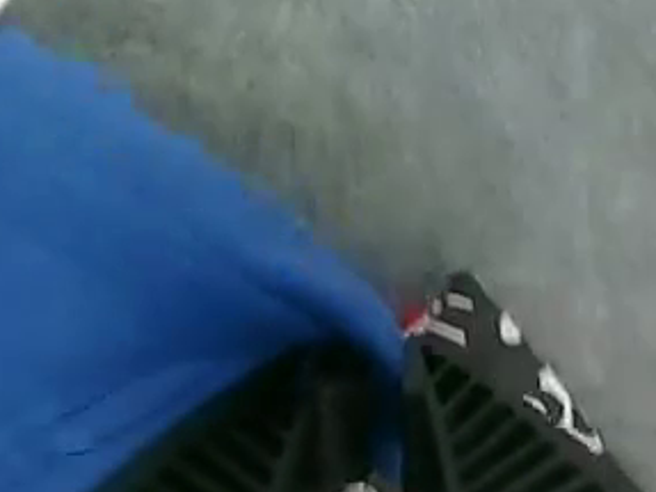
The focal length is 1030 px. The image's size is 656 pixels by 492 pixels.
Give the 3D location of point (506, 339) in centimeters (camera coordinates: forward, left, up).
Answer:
(35.0, -6.1, -3.2)

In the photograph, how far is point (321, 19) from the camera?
36.3 cm

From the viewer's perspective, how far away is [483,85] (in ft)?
1.294

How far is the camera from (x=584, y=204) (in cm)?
41.3

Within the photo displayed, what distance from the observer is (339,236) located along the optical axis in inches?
13.98

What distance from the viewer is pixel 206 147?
1.102 ft

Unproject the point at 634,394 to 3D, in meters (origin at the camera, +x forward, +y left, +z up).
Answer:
(0.411, -0.123, -0.060)

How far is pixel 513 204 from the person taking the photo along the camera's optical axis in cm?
39.4

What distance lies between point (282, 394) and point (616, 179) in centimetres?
32.8

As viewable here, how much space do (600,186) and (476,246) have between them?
0.233ft

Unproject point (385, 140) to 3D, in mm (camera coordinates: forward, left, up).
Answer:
(369, -20, 38)

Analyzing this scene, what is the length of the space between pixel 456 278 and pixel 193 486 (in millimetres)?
262

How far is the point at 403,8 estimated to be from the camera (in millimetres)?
381

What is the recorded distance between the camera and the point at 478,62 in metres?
0.395

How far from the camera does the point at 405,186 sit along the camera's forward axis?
370 mm
